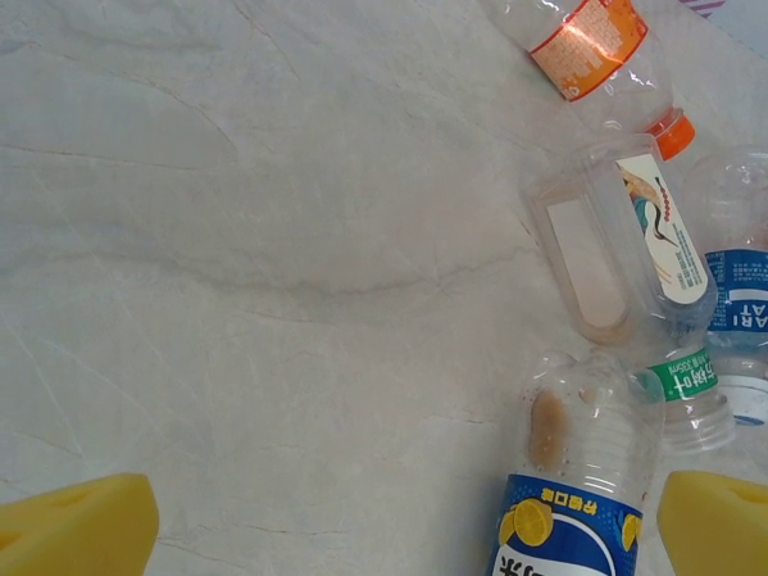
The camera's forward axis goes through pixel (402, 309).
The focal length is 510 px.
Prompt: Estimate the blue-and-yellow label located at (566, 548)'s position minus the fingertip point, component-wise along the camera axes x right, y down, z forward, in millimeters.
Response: [61, 56, 98]

